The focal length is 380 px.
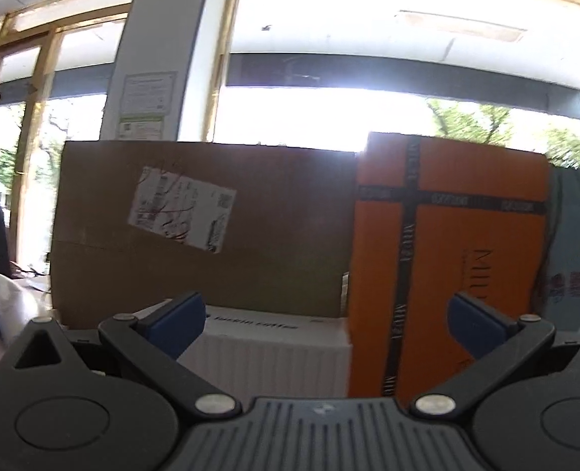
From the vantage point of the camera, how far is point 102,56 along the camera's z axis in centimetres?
318.4

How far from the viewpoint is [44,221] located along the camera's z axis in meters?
2.857

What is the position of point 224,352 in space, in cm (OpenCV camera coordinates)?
(-6.2, 10.9, 33.4)

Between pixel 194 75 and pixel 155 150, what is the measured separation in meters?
1.635

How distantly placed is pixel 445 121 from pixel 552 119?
4.142 ft

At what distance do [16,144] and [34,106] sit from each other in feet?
1.167

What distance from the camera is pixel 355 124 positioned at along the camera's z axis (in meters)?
3.500

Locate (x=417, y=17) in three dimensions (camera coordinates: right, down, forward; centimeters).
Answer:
(107.1, -187.0, 271.4)

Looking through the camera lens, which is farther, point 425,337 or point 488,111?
point 488,111

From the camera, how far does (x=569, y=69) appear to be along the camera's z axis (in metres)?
2.812

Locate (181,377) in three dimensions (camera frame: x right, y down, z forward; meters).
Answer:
(-0.023, 0.030, 0.073)

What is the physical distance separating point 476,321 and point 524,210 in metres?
0.311

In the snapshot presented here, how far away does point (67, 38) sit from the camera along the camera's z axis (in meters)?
2.741

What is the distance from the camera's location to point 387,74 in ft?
11.289

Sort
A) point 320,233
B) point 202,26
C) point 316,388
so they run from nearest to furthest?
point 316,388 < point 320,233 < point 202,26

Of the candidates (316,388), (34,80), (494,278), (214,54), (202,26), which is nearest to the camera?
(316,388)

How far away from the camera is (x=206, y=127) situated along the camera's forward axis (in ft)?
7.206

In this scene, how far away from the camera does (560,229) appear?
35.1 cm

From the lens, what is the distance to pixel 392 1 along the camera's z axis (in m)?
2.539

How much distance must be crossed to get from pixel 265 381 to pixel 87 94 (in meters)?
3.945

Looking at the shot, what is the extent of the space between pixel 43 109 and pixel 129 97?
1.323 meters

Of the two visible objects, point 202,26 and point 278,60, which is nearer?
point 202,26

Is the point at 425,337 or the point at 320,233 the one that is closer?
the point at 425,337
